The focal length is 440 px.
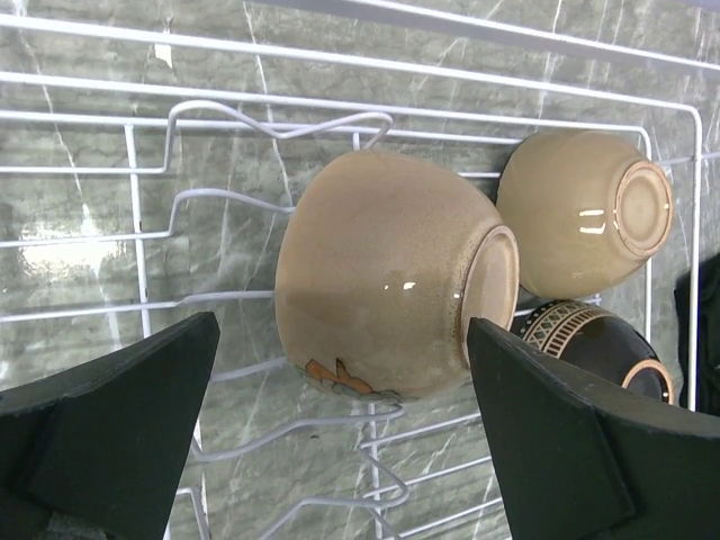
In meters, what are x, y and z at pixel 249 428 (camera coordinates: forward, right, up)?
(0.242, -0.060, -0.086)

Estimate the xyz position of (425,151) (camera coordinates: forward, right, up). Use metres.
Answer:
(0.277, 0.042, 0.076)

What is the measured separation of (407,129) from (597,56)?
183mm

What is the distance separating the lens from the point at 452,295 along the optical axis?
0.492 feet

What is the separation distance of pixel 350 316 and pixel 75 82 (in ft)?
0.554

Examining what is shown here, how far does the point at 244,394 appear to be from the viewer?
240mm

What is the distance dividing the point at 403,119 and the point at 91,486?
0.797ft

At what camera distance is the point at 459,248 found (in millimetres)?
152

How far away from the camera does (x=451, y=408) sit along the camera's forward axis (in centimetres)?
29.7

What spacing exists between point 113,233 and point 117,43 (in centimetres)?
8.9

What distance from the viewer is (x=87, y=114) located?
0.202 m

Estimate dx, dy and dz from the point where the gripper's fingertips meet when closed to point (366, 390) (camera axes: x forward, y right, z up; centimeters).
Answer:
(2.0, 0.9, -2.8)

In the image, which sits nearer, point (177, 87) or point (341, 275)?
point (341, 275)

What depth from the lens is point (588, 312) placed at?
0.901 feet

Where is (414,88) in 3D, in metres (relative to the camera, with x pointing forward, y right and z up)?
(0.271, 0.035, 0.114)

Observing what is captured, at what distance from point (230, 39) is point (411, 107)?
11.0 centimetres

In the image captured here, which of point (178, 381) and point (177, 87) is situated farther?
point (177, 87)

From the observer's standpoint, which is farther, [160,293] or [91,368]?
[160,293]

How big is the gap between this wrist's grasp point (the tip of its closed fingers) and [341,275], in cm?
1.7

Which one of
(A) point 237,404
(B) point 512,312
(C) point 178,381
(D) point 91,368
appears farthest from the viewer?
(A) point 237,404

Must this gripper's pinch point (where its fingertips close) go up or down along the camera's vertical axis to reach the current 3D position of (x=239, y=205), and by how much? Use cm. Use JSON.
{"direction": "up", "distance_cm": 5.3}

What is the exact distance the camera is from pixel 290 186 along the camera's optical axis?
0.243 meters

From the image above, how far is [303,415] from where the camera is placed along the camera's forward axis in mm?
255

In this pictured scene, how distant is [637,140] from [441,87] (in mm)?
195

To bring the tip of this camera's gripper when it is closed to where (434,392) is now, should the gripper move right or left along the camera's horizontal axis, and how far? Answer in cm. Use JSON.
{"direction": "right", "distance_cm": 3.6}

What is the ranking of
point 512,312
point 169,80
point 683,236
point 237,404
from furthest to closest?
1. point 683,236
2. point 237,404
3. point 169,80
4. point 512,312

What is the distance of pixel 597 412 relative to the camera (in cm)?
7.2
